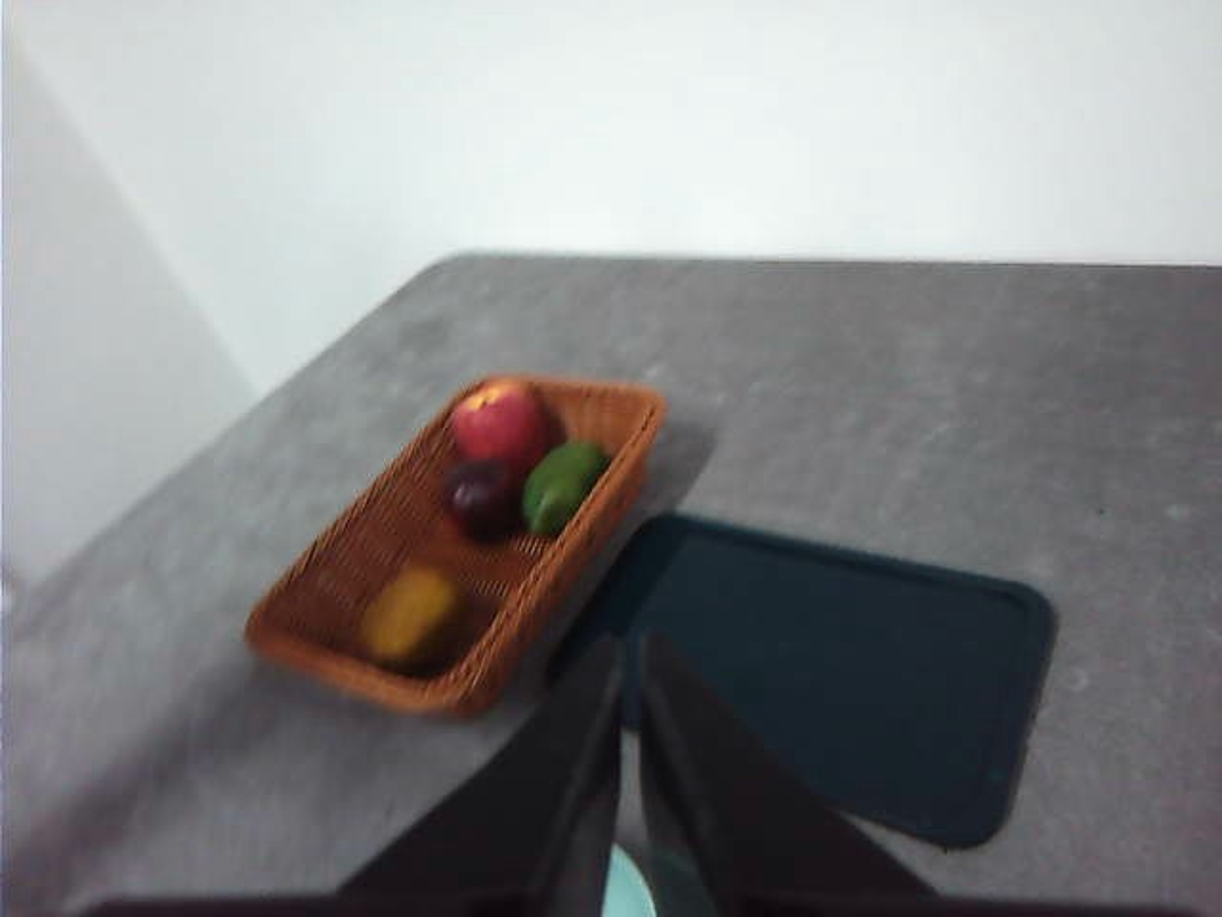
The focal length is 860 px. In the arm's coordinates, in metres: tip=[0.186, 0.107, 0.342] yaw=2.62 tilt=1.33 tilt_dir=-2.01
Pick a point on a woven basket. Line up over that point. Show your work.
Woven basket: pixel (587, 520)
Where the gripper would land: below the picture
Gap right in the picture ≈ -0.103 m
Gap up in the picture ≈ 0.339 m
Picture right, in the arm's axes = (cos(yaw), sin(yaw)) = (cos(2.62), sin(2.62)) = (-0.867, 0.498)
Picture up, in the arm's axes = (-sin(yaw), cos(yaw)) = (-0.498, -0.867)
Move = gap right × picture right + gap up × picture up = -0.103 × (-0.867, 0.498) + 0.339 × (-0.498, -0.867) = (-0.080, -0.345) m
New position = tip + move = (0.186, 0.107) + (-0.080, -0.345) = (0.106, -0.238) m
Distance to move = √((-0.080)² + (-0.345)²) = 0.354 m
Lined up before moving (within 0.02 m)? 0.354 ≥ 0.02, so no
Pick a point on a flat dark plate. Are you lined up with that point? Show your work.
Flat dark plate: pixel (841, 679)
Where the gripper would land: below the picture
Gap right in the picture ≈ 0.029 m
Gap up in the picture ≈ 0.235 m
Picture right, in the arm's axes = (cos(yaw), sin(yaw)) = (cos(2.62), sin(2.62)) = (-0.867, 0.498)
Picture up, in the arm's axes = (-sin(yaw), cos(yaw)) = (-0.498, -0.867)
Move = gap right × picture right + gap up × picture up = 0.029 × (-0.867, 0.498) + 0.235 × (-0.498, -0.867) = (-0.142, -0.189) m
New position = tip + move = (0.186, 0.107) + (-0.142, -0.189) = (0.044, -0.082) m
Distance to move = √((-0.142)² + (-0.189)²) = 0.236 m
Lined up (within 0.02 m)? 0.236 ≥ 0.02, so no
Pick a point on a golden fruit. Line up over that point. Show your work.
Golden fruit: pixel (411, 616)
Where the gripper would land: below the picture
Gap right in the picture ≈ -0.213 m
Gap up in the picture ≈ 0.285 m
Picture right, in the arm's axes = (cos(yaw), sin(yaw)) = (cos(2.62), sin(2.62)) = (-0.867, 0.498)
Picture up, in the arm's axes = (-sin(yaw), cos(yaw)) = (-0.498, -0.867)
Move = gap right × picture right + gap up × picture up = -0.213 × (-0.867, 0.498) + 0.285 × (-0.498, -0.867) = (0.043, -0.353) m
New position = tip + move = (0.186, 0.107) + (0.043, -0.353) = (0.229, -0.246) m
Distance to move = √(0.043² + (-0.353)²) = 0.356 m
Lined up before moving (within 0.02 m)? 0.356 ≥ 0.02, so no
